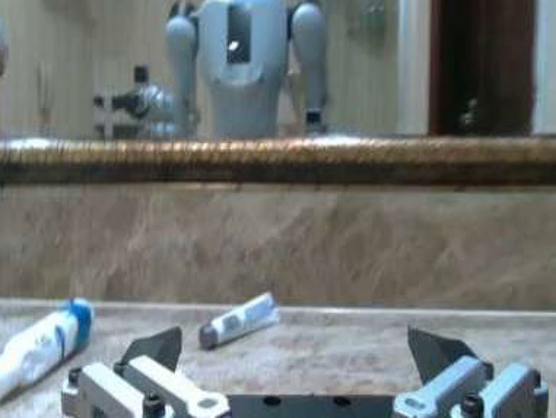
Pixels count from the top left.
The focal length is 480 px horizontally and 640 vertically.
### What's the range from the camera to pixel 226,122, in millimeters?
1489 millimeters

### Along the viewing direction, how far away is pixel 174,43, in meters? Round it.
1.52 meters

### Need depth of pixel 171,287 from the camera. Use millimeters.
674 millimeters

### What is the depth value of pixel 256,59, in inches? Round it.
56 inches

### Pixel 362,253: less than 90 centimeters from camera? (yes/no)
Yes

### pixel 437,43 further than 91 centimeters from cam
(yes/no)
Yes

